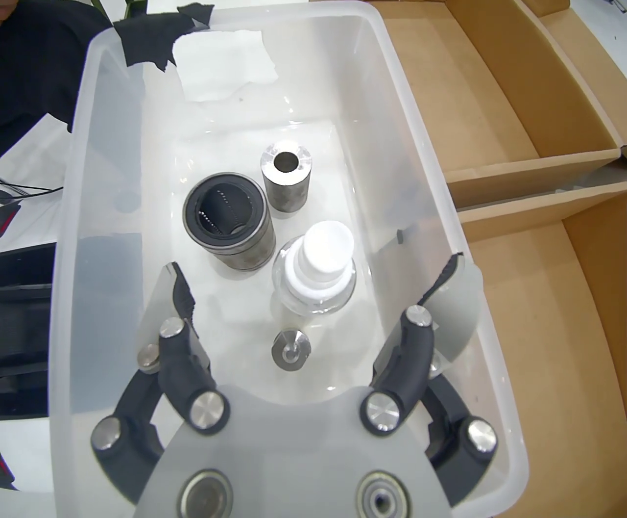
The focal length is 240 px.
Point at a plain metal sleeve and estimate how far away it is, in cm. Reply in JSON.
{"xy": [287, 178], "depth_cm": 16.9}
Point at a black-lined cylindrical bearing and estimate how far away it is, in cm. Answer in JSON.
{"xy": [227, 227], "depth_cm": 19.5}
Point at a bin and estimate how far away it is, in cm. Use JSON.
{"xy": [422, 146], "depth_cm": 12.6}
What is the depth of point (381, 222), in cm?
18.3
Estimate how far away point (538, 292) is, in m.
0.202
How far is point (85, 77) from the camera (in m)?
0.132
